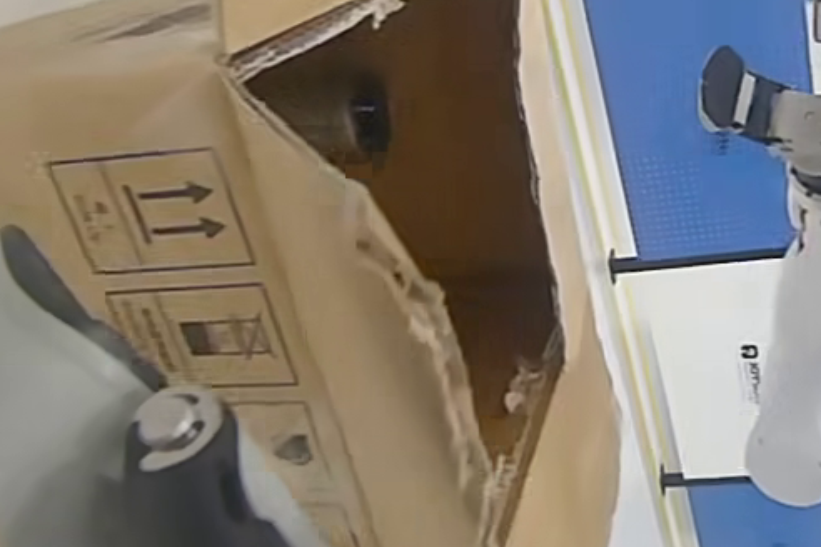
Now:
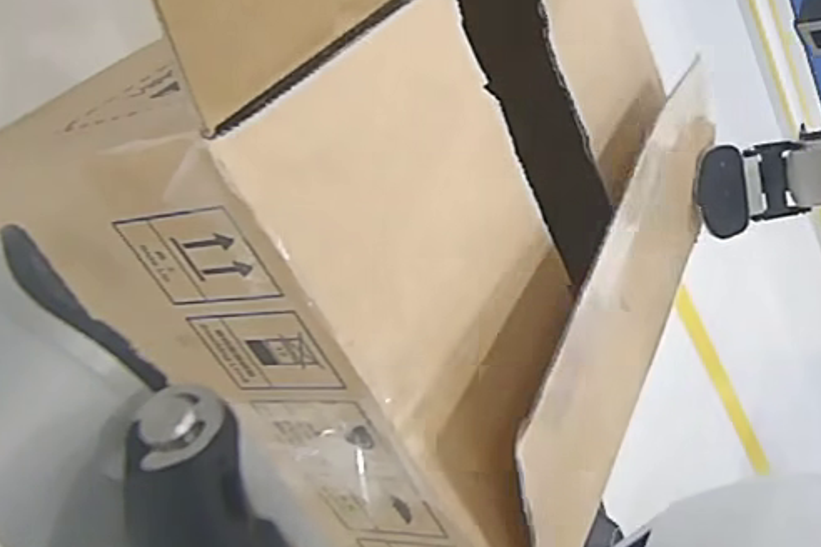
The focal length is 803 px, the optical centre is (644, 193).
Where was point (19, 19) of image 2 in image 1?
out of view
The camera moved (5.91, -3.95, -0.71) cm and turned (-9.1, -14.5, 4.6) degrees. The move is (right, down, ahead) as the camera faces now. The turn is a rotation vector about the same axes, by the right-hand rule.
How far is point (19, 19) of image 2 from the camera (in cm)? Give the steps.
In image 1: out of view, so can't triangulate
Estimated depth ≈ 30.9 cm
